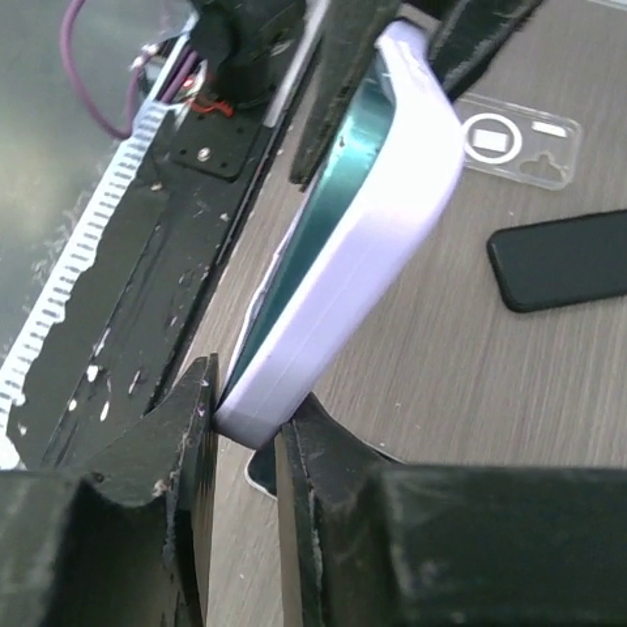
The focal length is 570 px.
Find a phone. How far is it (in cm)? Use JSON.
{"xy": [588, 257], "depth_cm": 47.6}
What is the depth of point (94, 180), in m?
0.520
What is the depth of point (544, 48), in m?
0.558
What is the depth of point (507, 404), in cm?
45.1
